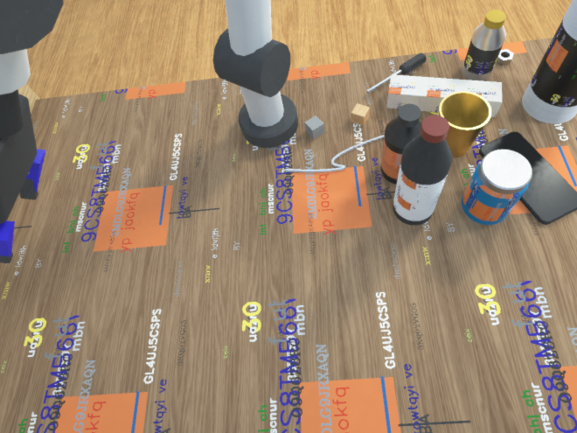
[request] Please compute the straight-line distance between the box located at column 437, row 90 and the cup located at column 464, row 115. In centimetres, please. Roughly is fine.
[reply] approximately 7 centimetres
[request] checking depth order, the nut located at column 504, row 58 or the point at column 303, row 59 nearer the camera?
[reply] the nut located at column 504, row 58
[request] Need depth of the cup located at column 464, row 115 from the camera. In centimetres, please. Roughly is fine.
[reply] approximately 64 centimetres
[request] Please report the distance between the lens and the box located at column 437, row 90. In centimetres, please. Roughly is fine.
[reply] approximately 68 centimetres
